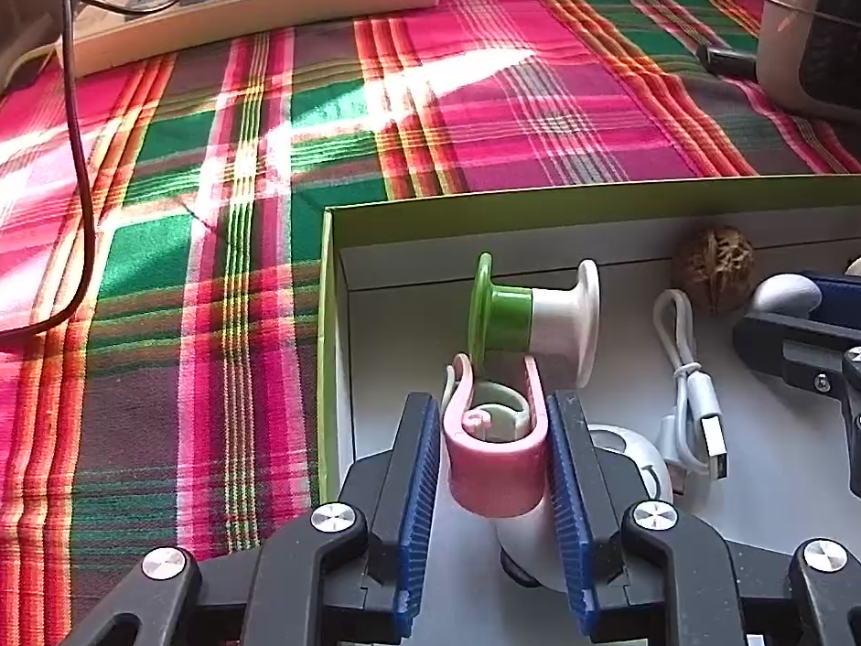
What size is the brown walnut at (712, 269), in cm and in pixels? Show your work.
Physical size ≈ 2.8 cm
Opposite edges: (712, 225), (712, 316)
Size in pixels = 316 − 225 = 91 px
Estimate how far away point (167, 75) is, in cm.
27.2
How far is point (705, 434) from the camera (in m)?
0.128
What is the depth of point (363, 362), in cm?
15.5
